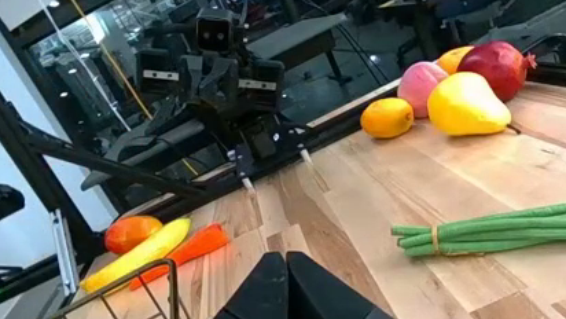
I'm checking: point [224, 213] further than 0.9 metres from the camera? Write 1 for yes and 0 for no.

0

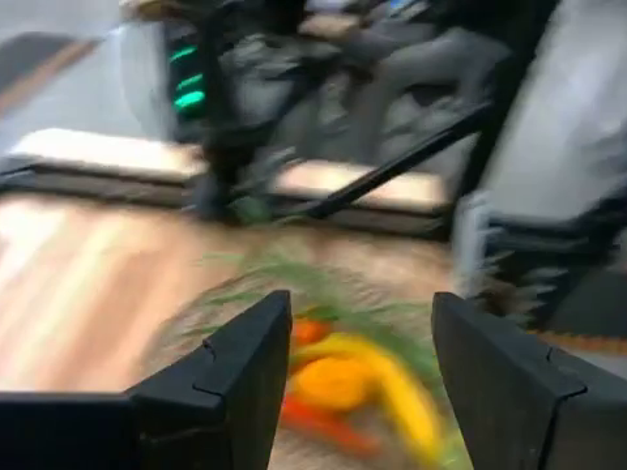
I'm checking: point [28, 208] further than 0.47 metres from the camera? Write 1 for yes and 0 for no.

1

